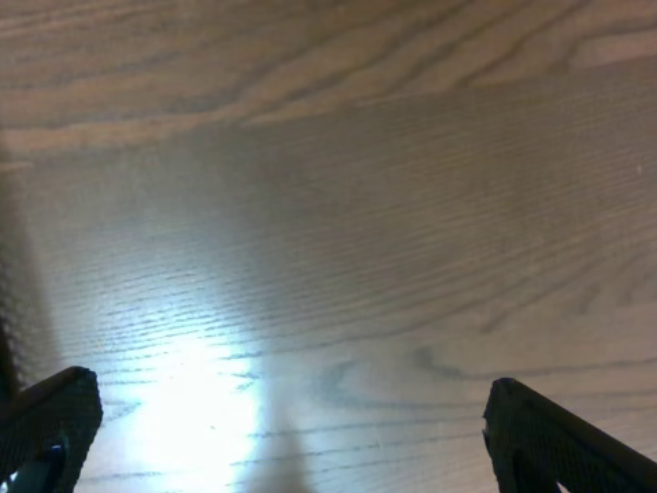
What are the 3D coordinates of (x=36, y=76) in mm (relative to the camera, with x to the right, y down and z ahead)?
(-184, -107, 261)

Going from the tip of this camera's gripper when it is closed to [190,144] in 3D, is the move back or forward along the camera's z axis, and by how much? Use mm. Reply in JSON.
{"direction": "forward", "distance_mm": 191}

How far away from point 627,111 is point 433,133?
0.457 ft

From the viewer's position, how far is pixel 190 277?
30.4 cm

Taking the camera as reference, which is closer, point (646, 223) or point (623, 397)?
point (646, 223)

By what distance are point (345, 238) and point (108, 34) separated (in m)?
0.202

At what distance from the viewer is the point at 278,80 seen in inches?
11.23

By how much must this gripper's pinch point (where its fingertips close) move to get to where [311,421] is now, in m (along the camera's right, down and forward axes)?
(-0.005, 0.100, 0.248)

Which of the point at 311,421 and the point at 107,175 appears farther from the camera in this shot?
the point at 311,421

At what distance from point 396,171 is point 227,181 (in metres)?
0.115

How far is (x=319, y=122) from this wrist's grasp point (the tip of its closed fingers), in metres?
0.232

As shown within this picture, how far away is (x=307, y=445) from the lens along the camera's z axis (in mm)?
347

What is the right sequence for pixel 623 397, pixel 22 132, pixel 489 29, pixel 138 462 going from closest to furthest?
1. pixel 22 132
2. pixel 489 29
3. pixel 138 462
4. pixel 623 397

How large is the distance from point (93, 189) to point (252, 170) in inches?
4.19

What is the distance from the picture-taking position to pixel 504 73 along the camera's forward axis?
307 millimetres

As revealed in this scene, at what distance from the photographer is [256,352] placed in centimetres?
32.4

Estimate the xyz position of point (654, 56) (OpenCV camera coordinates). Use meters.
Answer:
(0.221, -0.129, 0.321)

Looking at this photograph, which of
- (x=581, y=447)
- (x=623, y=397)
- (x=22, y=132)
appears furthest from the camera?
(x=623, y=397)

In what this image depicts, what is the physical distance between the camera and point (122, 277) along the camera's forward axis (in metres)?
0.297

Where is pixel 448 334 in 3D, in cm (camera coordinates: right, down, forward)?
(8.9, 6.6, 34.3)

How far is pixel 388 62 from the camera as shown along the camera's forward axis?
29.4 cm

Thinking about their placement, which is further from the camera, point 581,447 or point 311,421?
point 311,421

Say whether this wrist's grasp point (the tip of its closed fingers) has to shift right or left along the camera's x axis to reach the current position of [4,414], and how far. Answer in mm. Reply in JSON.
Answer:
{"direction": "left", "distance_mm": 44}

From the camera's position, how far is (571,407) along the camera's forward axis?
37.4 centimetres

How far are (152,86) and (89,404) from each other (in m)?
0.236

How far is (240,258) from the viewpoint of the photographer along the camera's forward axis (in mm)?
307

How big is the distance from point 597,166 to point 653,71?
71 millimetres
